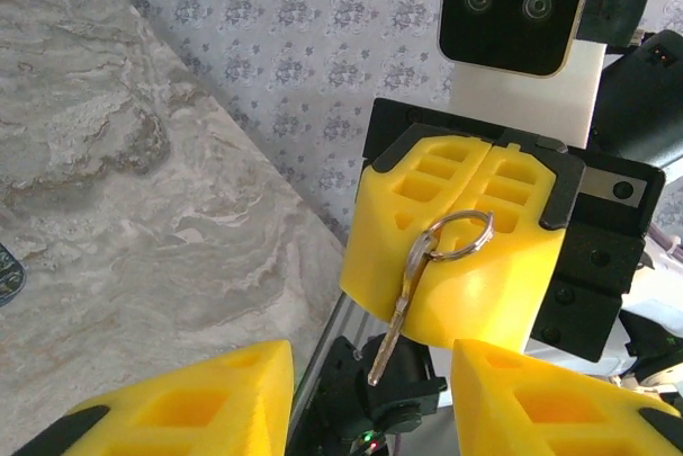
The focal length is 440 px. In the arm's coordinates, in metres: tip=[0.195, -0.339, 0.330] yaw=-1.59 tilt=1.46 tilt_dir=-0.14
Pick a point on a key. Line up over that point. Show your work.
Key: at (400, 304)
Where the gripper would land: (371, 363)
Gap right in the picture ~ -0.008 m, after correcting for the viewing angle (in raw pixels, the point is right of the landing spot)
Gap up in the picture ~ 0.003 m
Picture right, in the arm's axes = (cos(yaw), sin(yaw)) = (cos(-1.59), sin(-1.59)) = (-0.019, -1.000)
Picture up, in the arm's axes = (-sin(yaw), cos(yaw)) = (1.000, -0.019)
Move = gap right * picture right + gap up * picture up = -0.008 * (-0.019, -1.000) + 0.003 * (1.000, -0.019) = (0.003, 0.008) m
Goal = tip + move = (0.195, -0.339) + (0.003, 0.008) = (0.198, -0.331) m
Length of the move = sqrt(0.003**2 + 0.008**2) = 0.009 m
Lined up before the move (within 0.02 m)? 0.009 < 0.02, so yes
